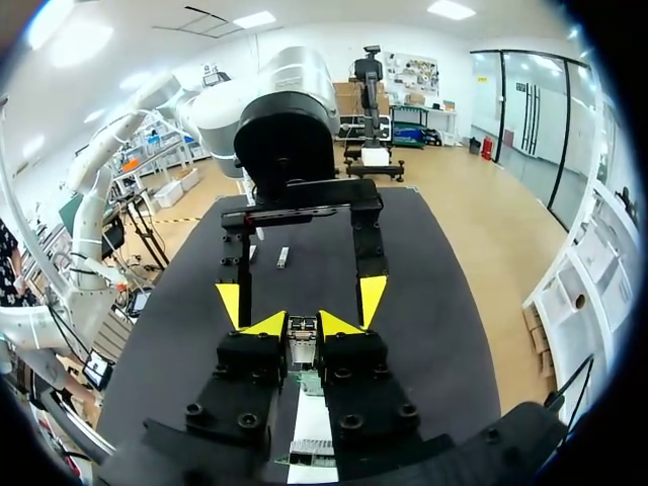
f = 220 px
- Identify whichever of the surface at (457, 366) and the small metal optical module @ (302, 335) lies farther from the camera.
- The surface at (457, 366).
- Could you estimate how much farther the surface at (453, 115) is from the camera than the surface at (339, 337)?
- 296.3 centimetres.
- Which one is deeper in the image, the surface at (165, 237) or the surface at (430, 113)?
- The surface at (430, 113).
